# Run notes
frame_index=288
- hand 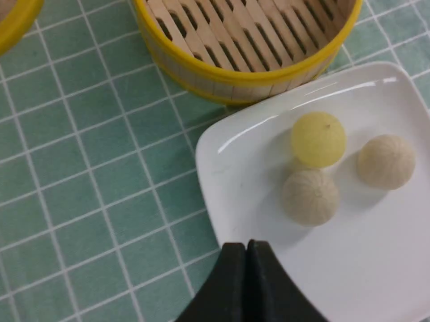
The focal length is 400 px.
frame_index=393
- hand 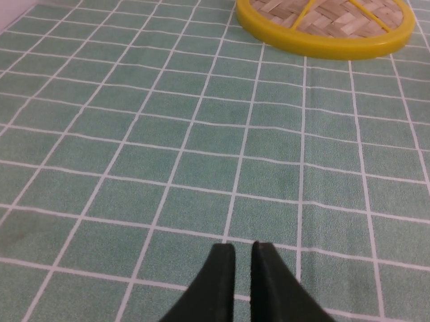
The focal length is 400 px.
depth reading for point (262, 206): 293 mm.
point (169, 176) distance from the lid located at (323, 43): 253 mm.
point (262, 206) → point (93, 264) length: 121 mm.
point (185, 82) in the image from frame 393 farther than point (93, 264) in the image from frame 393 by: 157 mm.
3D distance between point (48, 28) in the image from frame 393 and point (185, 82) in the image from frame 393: 199 mm.
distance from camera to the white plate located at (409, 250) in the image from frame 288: 385 mm.
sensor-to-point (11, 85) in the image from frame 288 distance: 418 mm.
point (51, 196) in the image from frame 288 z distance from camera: 390 mm.
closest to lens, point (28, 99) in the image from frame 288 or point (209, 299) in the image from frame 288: Point (209, 299) in the image from frame 288.
